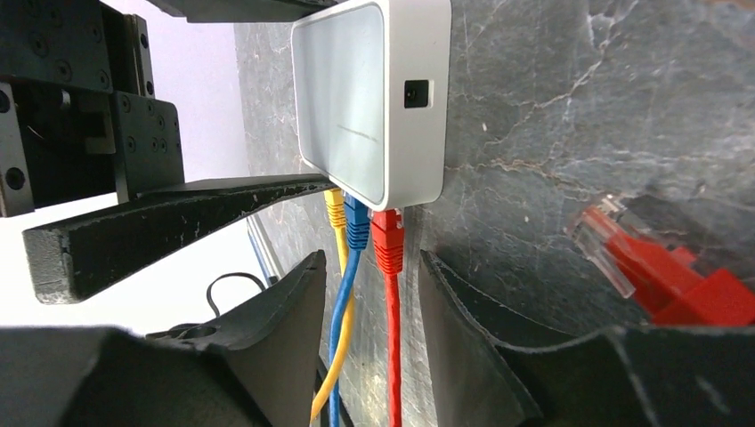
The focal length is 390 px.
the red connector at pixel (386, 220) sideways correction: Right by 0.5 cm.
jaw tips to the red connector at pixel (386, 220) forward along the gripper's pointing direction: 1.0 cm.
